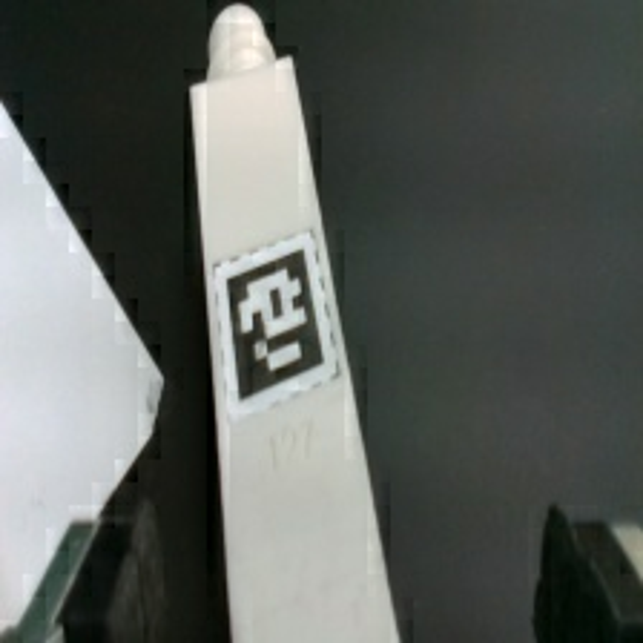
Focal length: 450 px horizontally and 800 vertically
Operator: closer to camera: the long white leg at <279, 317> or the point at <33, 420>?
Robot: long white leg at <279, 317>
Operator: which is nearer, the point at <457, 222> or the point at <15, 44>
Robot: point at <457, 222>
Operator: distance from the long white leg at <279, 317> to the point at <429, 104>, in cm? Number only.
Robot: 9.5
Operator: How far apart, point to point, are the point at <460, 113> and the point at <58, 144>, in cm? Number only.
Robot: 15.1
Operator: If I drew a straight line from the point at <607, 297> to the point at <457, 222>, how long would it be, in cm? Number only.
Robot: 4.8
